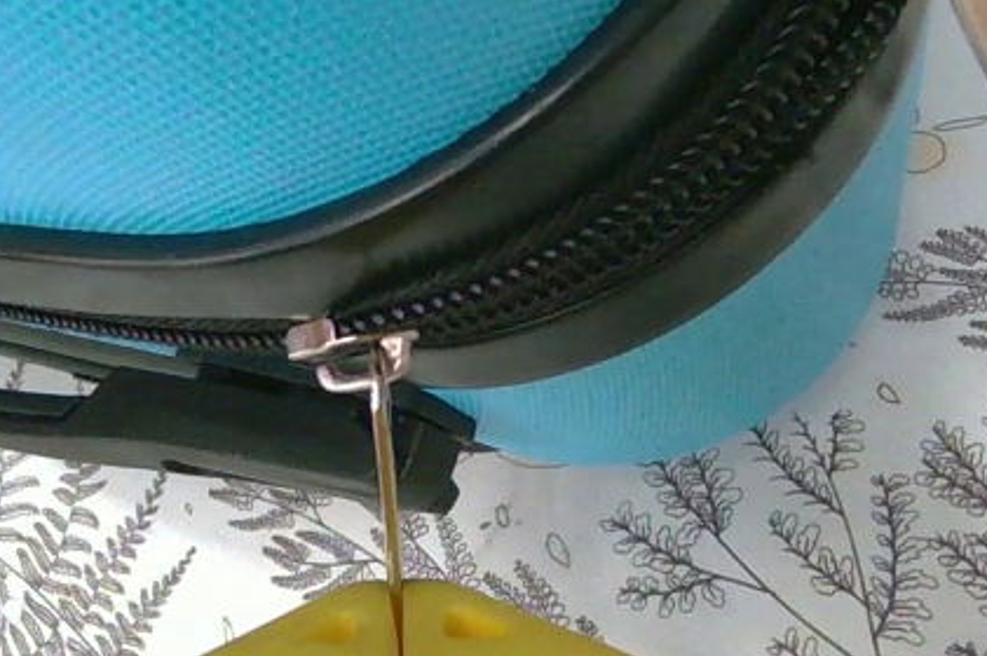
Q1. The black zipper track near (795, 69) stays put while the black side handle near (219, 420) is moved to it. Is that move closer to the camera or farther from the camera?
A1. Closer

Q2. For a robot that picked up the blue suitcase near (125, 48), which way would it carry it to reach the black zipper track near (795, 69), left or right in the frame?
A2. Right

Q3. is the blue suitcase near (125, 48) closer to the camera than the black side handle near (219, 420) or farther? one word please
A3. Closer

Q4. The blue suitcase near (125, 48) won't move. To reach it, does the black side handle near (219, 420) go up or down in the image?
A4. Up

